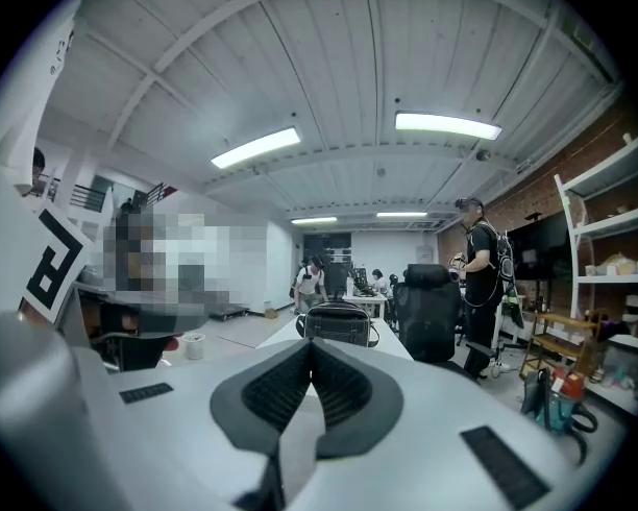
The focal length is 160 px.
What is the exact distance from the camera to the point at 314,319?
56.3cm

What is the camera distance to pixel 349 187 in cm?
310.9

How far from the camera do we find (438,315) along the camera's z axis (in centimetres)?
91.6

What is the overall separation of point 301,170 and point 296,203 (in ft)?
4.502

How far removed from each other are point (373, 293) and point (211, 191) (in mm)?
3460

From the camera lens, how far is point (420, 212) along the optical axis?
3.215m

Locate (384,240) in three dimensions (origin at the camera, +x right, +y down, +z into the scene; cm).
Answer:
(199.7, -47.3, 465.5)

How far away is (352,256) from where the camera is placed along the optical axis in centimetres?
480.7

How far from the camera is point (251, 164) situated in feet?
6.734

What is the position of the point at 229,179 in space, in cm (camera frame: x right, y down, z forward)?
(-162.3, -141.3, 252.4)

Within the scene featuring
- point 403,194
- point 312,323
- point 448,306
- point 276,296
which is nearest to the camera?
point 312,323

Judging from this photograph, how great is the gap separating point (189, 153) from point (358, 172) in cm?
281.9

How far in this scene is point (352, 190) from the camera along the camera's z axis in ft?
10.627

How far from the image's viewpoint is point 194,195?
2.653 m

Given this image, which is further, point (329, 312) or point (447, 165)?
point (447, 165)

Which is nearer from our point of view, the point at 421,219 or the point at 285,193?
the point at 285,193

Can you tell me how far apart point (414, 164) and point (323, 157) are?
4.928 feet

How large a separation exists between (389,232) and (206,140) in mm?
4870

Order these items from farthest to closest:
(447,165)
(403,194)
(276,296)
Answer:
1. (276,296)
2. (403,194)
3. (447,165)

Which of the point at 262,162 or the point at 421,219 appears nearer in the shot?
the point at 262,162

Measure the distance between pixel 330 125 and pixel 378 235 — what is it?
11.916 feet

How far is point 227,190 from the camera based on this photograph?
9.902 feet

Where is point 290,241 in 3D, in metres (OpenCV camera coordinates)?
(-0.884, -0.437, 4.807)
